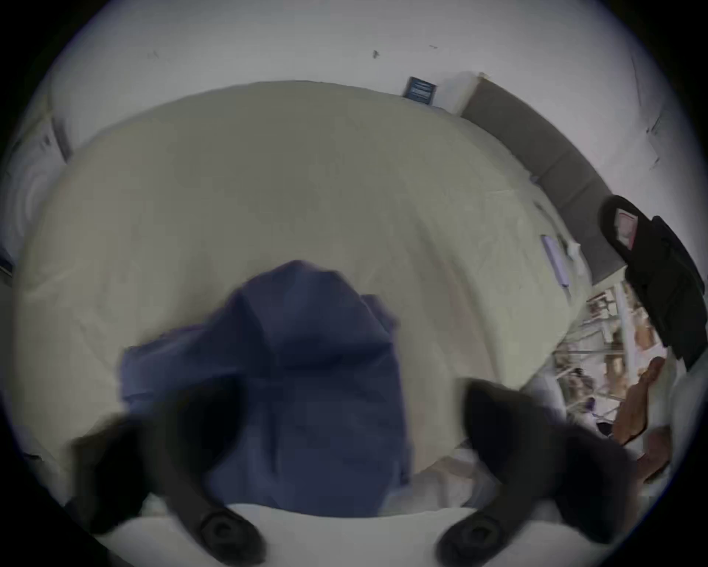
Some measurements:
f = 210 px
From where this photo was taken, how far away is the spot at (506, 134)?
The depth is 638 mm.
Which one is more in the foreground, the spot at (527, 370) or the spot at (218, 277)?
It's the spot at (218, 277).
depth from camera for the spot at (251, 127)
Estimated at 298 mm.
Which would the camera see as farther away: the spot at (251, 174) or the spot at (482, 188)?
The spot at (482, 188) is the farther one.
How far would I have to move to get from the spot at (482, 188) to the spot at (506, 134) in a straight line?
That's roughly 664 mm.
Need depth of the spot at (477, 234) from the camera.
That's 318 mm.
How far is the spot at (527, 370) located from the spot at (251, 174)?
Around 505 mm, point to point.
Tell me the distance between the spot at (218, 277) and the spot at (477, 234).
Somewhere around 383 mm.
